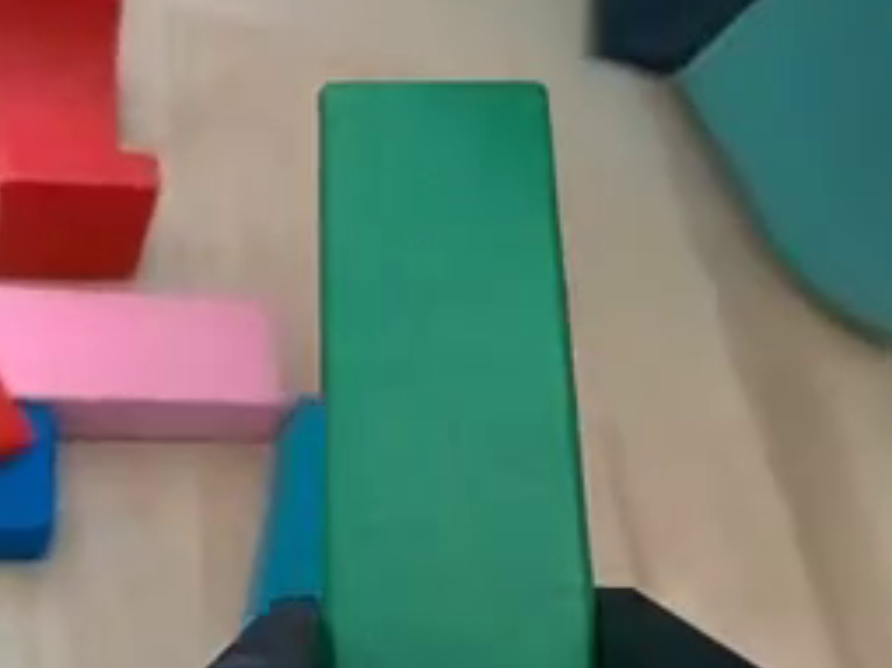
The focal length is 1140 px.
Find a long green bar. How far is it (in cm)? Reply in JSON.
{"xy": [452, 445], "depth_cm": 10.5}
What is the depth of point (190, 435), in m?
0.221
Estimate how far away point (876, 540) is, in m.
0.276
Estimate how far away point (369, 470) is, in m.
0.104
